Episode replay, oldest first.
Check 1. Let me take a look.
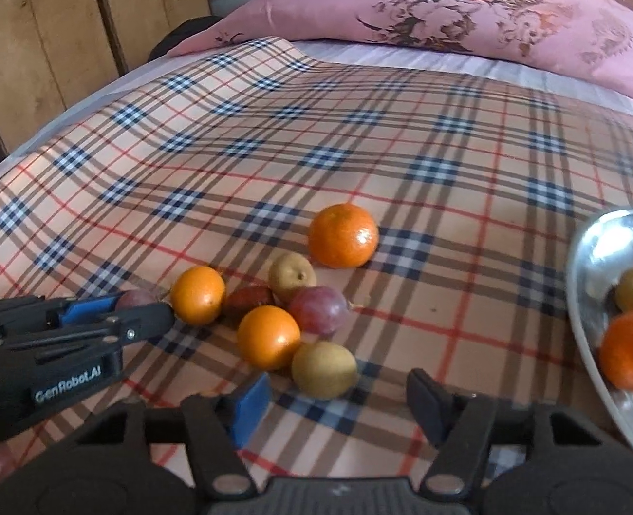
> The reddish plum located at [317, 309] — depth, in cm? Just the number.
18.0
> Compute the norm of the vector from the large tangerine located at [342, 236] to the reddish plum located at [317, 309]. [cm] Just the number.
4.9
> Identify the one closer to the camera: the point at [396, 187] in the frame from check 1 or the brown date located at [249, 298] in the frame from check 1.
brown date located at [249, 298] in the frame from check 1
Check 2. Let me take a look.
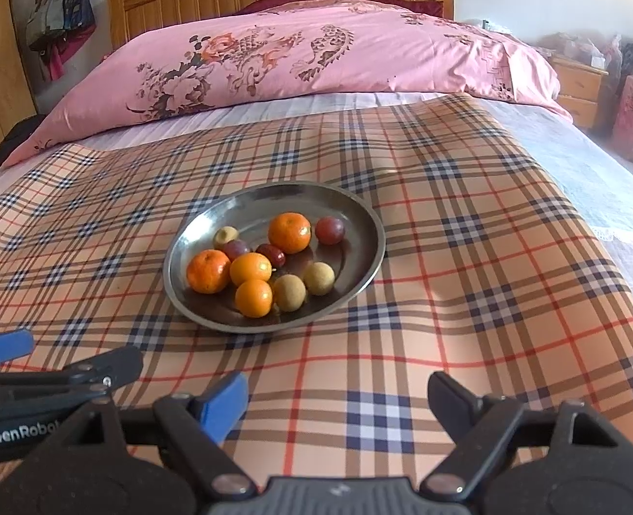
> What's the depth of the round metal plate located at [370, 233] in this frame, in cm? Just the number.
34.5
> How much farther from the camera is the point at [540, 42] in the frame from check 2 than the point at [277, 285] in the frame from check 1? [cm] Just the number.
143.5
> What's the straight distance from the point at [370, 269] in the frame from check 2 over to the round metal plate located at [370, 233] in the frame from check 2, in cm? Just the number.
6.0
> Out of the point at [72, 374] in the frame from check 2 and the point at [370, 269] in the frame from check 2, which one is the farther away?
point at [370, 269] in the frame from check 2
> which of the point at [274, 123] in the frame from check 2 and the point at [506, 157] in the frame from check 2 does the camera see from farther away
point at [274, 123] in the frame from check 2
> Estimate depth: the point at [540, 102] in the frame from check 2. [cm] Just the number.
83.4
